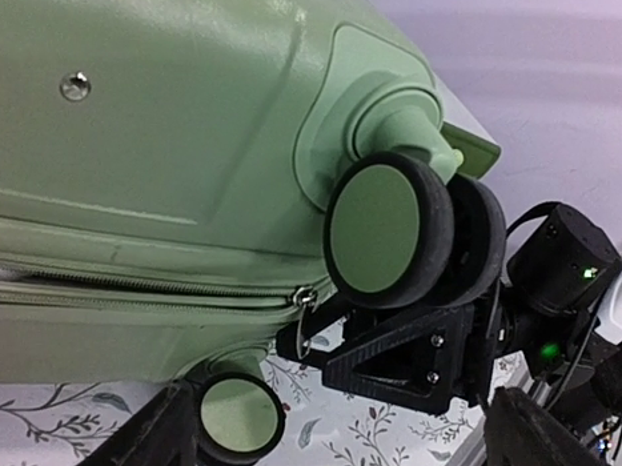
> Relative to the luggage, is the gripper positioned on the left or the right in this image?
right
> Tell me if the gripper is on the right or left side of the wheel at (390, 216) as shown in the photo.
left
> relative to the wheel, is the luggage down or up in the photo
up
